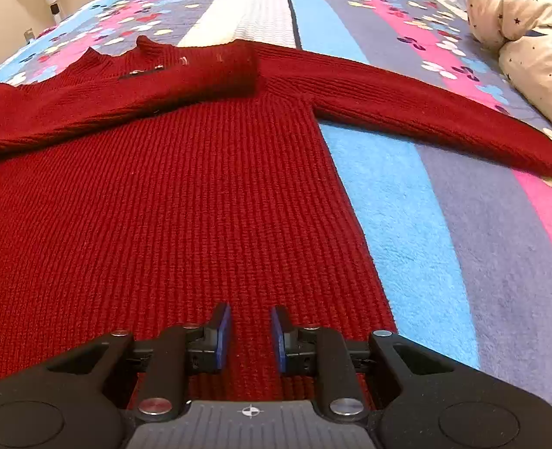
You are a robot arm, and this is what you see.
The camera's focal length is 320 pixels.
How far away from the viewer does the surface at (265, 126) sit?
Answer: 10.6 inches.
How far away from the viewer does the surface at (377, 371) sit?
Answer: 3.1 inches.
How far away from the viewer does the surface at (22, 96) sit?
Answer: 13.5 inches.
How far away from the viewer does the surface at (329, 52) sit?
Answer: 17.4 inches.
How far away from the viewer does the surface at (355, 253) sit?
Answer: 7.5 inches.
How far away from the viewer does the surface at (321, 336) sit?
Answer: 3.6 inches.
